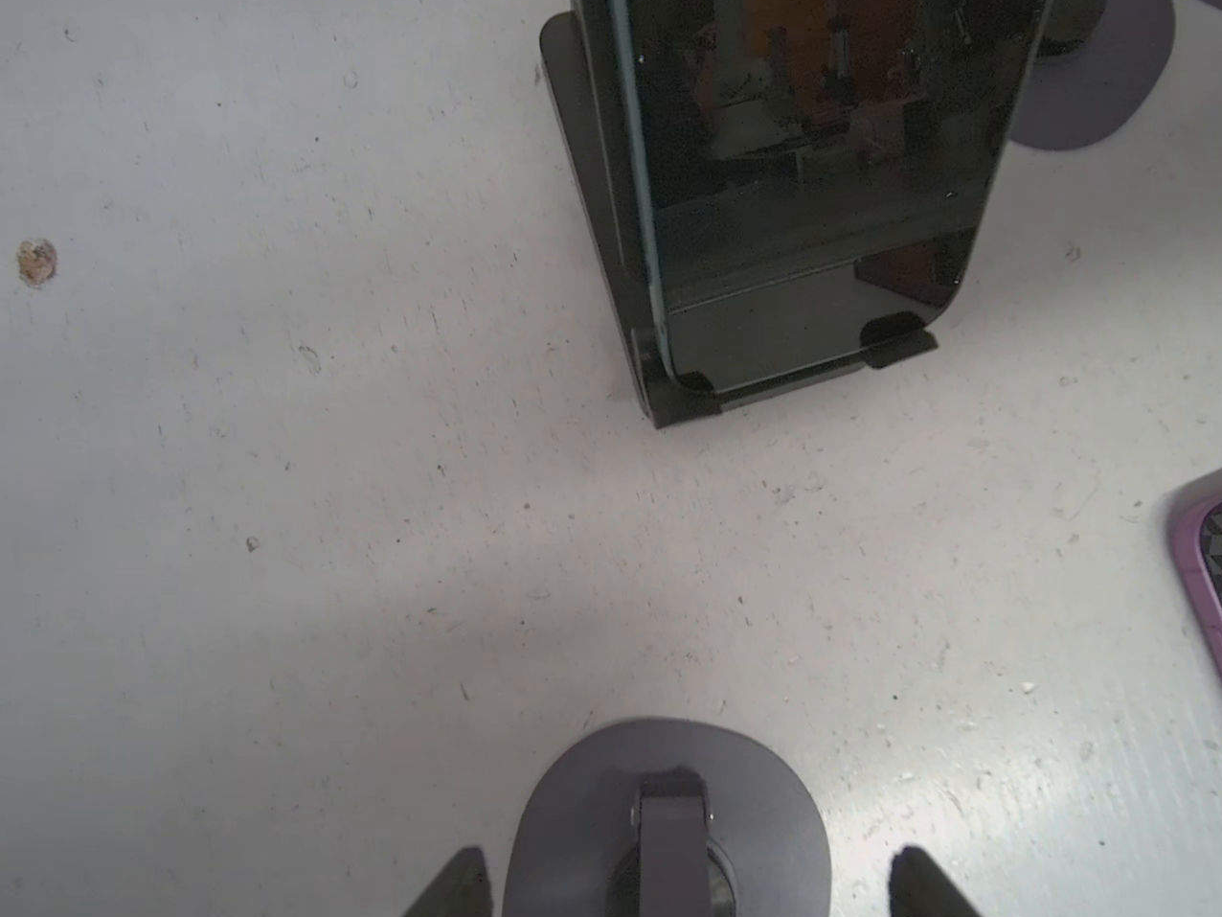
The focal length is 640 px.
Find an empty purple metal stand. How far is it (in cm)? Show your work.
Position in the image: (771, 812)
Opposite edges: (507, 876), (830, 876)
Apparent span = 830 - 507 = 323 px
True span: about 8.3 cm
Depth = focal length * true span / apparent span = 640 * 8.3 / 323 = 16.4 cm
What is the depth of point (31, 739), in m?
0.16
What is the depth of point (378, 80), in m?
0.19
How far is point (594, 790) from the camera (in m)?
0.17
